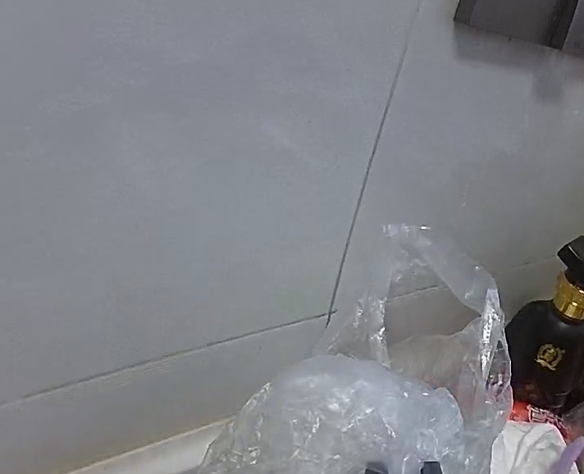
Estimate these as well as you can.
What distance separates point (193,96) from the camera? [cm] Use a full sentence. Point (193,96) has a depth from the camera of 18.6 cm.
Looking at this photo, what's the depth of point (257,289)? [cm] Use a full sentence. Along the camera's viewing axis, point (257,289) is 24.8 cm out.
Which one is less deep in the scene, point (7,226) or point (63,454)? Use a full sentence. Weighing point (7,226) against point (63,454) for camera distance, the nearer is point (7,226).
